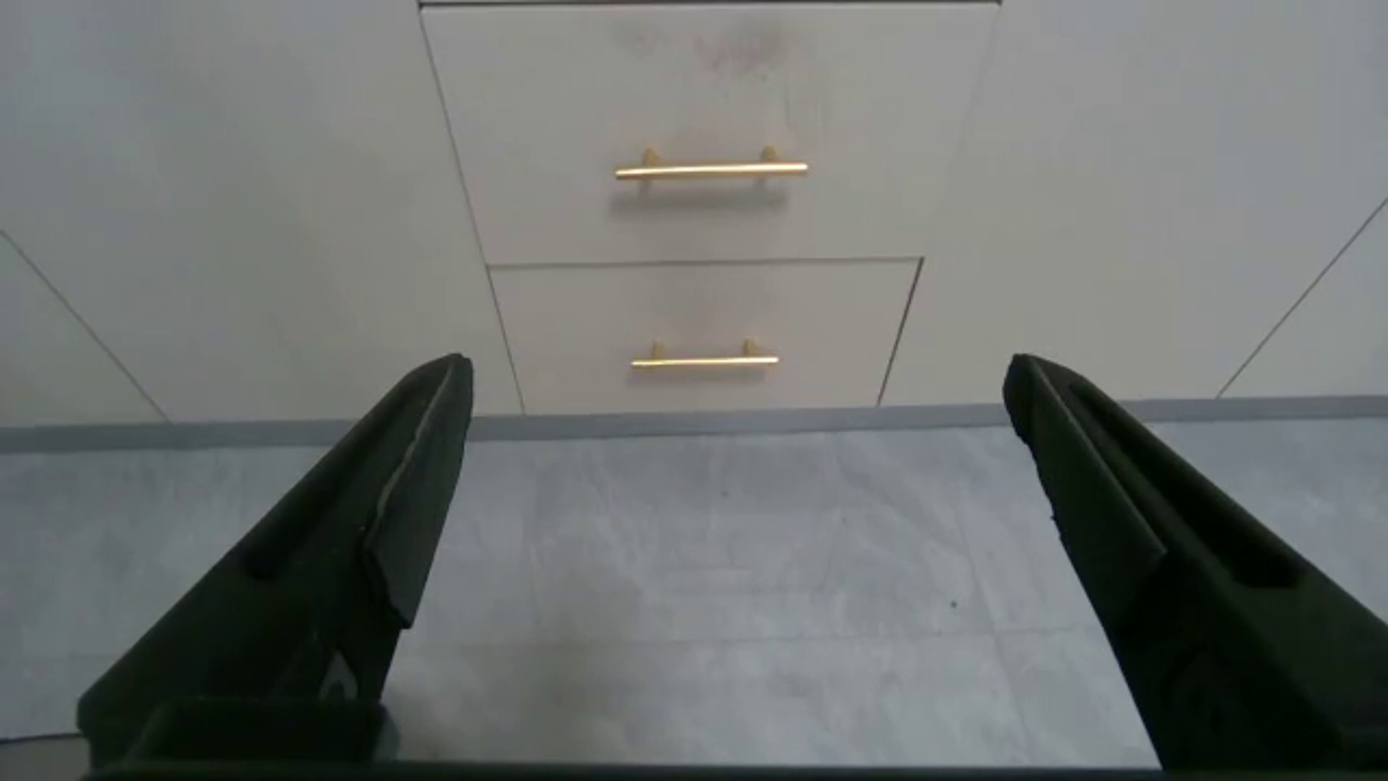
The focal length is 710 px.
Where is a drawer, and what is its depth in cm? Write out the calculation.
Pixel: (590, 85)
Edge pixels: (453, 136), (961, 129)
Span in the image = √((961 − 453)² + (136 − 129)²) = 508 px
Real span ≈ 39.4 cm
Distance from the camera = focal length × real span / span in the image = 710 × 39.4 / 508 = 55.1 cm
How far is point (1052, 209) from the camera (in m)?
0.621
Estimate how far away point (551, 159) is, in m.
0.560
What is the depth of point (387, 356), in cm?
72.3
